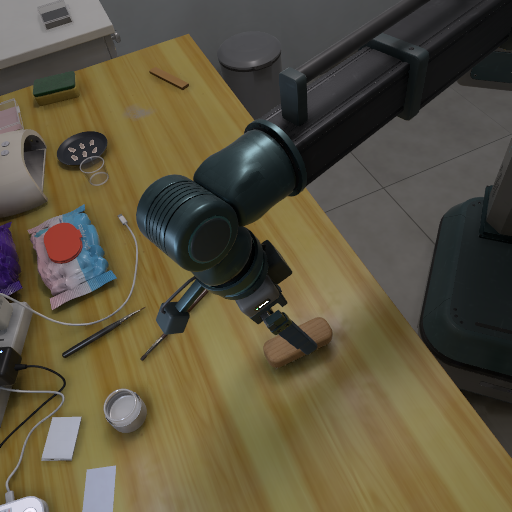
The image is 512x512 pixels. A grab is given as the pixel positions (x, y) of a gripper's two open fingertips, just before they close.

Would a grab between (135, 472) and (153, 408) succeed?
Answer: No

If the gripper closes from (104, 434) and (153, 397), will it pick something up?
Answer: Yes

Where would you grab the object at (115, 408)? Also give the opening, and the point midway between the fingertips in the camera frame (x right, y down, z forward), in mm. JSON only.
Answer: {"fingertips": [[106, 433], [146, 394]], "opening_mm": 67, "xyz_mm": [-167, 204, 628]}

